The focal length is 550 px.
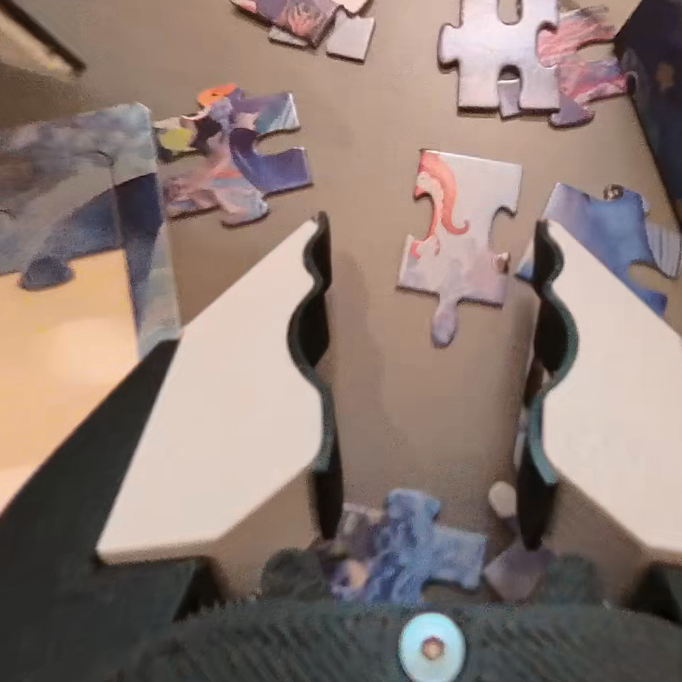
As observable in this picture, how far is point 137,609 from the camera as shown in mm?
65

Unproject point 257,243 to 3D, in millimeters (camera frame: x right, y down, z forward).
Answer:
(-24, -33, 179)

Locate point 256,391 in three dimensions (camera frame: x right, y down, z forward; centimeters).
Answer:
(-1.1, 0.7, 8.7)

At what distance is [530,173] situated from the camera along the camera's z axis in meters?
0.166

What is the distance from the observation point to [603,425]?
0.241 ft

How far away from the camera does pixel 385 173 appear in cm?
17.4

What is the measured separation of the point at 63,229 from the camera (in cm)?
18.8

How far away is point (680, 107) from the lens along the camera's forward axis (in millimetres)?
139

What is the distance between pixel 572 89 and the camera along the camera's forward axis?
0.164 metres

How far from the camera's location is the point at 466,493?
162 millimetres

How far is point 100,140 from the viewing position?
18.9 cm

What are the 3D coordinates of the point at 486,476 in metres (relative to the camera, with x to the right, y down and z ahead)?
(0.044, 0.039, 0.161)
